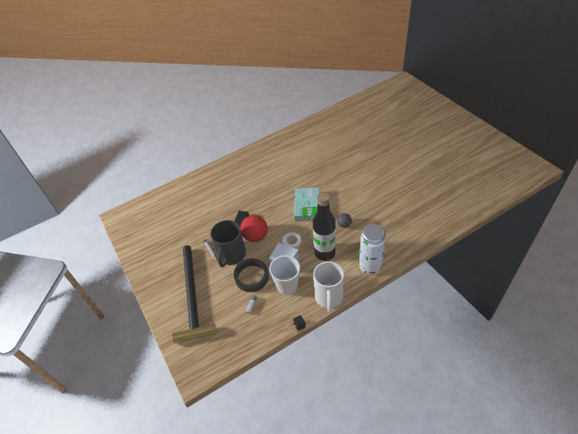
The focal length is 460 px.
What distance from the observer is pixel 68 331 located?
227.0 cm

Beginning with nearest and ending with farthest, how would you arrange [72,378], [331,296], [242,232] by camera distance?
1. [331,296]
2. [242,232]
3. [72,378]

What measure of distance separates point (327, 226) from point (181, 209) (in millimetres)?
522

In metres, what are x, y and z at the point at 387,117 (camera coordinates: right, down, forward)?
(0.353, -0.356, 1.669)

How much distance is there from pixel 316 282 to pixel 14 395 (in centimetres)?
176.6

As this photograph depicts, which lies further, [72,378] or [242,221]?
[72,378]

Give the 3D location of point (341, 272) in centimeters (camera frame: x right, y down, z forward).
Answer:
(13.1, 13.7, 114.6)

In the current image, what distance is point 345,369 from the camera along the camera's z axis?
80.64 inches

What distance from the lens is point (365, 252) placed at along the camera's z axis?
118.3 cm

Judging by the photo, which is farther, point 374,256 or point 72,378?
point 72,378

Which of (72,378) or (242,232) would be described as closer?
(242,232)

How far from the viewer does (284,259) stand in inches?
47.74

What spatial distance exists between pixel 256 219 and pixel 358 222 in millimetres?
302

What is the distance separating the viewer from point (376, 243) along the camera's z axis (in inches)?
44.99

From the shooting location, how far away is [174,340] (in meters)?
1.14

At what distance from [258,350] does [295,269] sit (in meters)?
0.23

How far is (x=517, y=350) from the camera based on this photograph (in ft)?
6.73

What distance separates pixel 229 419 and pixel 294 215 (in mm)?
1070

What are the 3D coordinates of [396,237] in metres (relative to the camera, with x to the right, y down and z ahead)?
(0.305, 0.058, 1.325)

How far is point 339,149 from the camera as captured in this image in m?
1.58

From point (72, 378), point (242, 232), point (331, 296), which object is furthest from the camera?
point (72, 378)

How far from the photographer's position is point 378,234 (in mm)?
1149

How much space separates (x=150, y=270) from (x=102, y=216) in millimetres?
297
